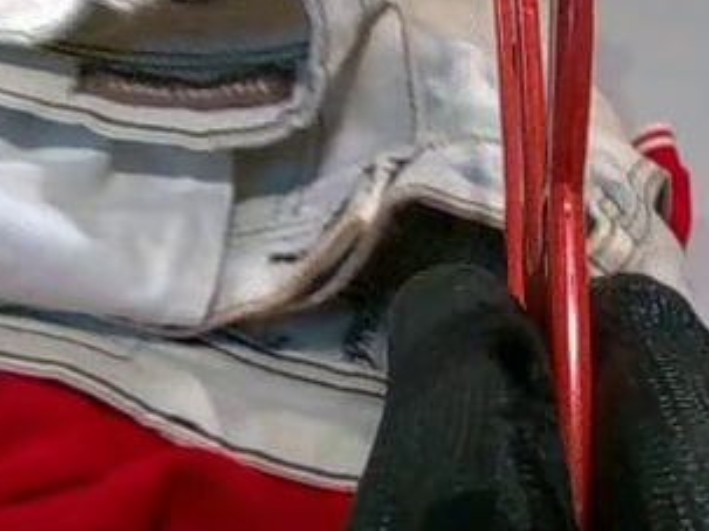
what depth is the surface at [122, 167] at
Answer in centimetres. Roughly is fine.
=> 25 centimetres
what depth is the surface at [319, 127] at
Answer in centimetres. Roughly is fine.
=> 26 centimetres
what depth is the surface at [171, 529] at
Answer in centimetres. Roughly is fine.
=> 21 centimetres
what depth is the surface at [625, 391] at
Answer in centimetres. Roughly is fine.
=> 7 centimetres
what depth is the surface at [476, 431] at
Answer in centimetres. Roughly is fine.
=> 6 centimetres
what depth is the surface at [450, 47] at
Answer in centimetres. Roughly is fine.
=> 26 centimetres
